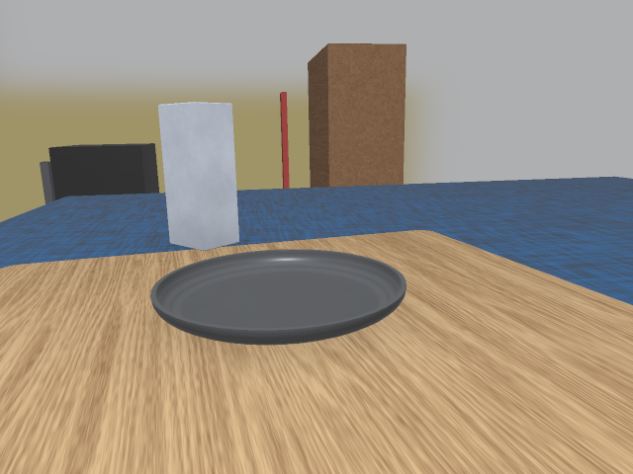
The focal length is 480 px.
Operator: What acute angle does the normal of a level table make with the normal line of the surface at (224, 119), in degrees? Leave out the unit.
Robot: 90
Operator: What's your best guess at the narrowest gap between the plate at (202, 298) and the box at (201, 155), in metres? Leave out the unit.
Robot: 0.086
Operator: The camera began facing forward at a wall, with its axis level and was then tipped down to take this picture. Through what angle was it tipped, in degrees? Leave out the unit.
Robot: 13
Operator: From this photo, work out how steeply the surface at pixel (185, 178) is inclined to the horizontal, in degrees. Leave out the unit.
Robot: 90
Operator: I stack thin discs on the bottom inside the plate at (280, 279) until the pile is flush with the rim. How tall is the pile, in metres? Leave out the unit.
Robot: 0.015
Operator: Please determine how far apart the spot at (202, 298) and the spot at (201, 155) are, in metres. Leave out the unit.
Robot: 0.171
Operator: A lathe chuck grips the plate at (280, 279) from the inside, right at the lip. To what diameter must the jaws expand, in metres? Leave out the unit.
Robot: 0.159
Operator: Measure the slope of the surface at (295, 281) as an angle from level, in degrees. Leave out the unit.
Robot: 0
